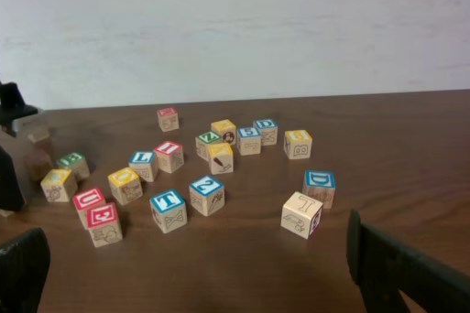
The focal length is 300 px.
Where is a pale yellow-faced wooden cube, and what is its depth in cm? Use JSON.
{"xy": [124, 179], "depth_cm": 36.0}
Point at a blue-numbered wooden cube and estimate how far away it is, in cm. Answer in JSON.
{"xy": [320, 179], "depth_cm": 33.2}
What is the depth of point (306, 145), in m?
0.412
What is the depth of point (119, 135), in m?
0.522
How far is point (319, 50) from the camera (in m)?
0.563
